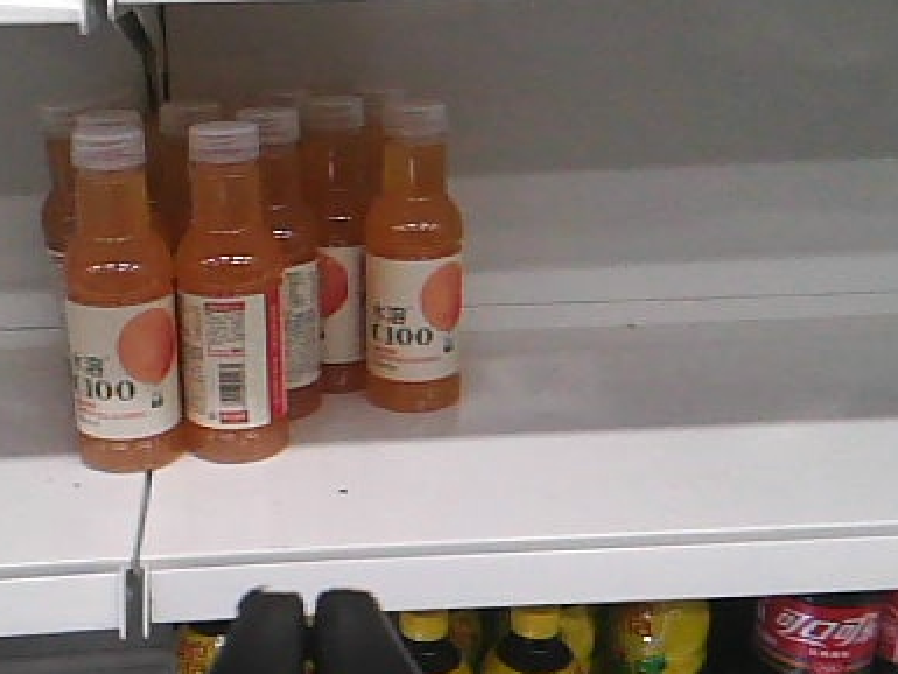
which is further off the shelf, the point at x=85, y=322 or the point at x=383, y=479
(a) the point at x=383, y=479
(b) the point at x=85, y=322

b

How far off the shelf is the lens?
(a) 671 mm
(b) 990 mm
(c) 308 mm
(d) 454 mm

c

